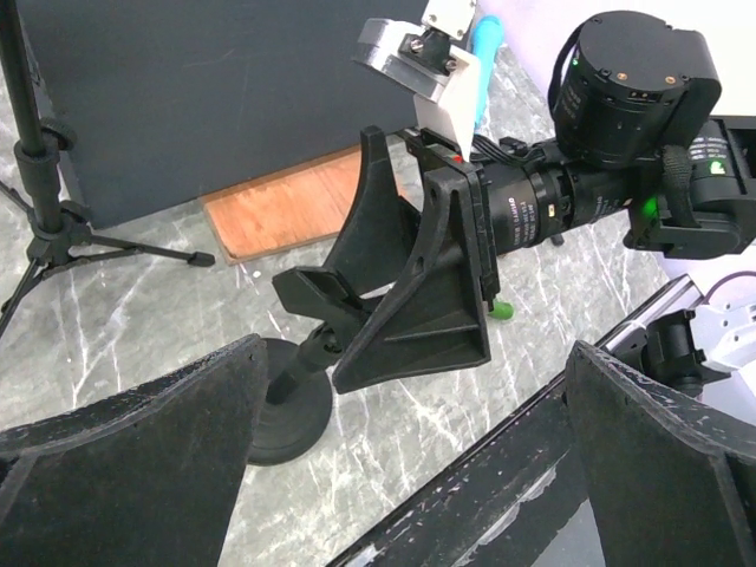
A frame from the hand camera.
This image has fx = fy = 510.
To centre the tripod stand seen at column 57, row 217 in a zoomed-in view, which direction should the image itself be dragged, left or right?
Answer: Right.
Of the two sideways gaps around the tripod stand seen at column 57, row 217, is the gap to the left border the larger one?
Answer: No.
